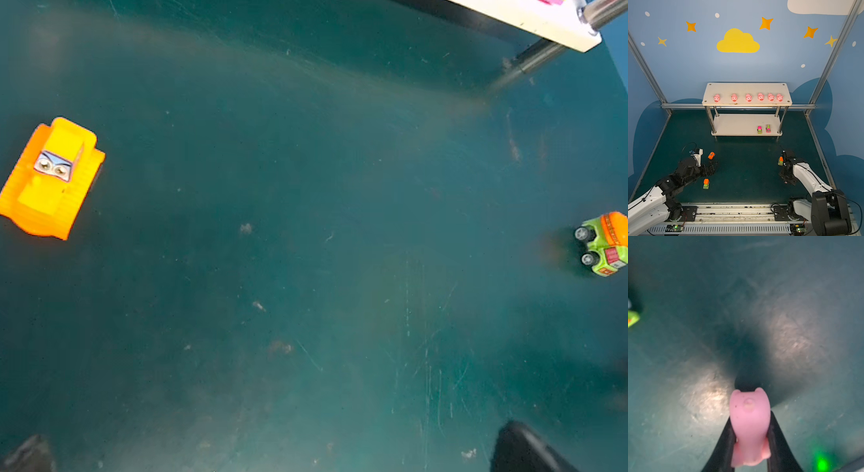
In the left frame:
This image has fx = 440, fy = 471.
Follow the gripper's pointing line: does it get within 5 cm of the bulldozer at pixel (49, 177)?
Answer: No
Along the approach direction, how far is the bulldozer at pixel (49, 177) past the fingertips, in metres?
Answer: 0.096
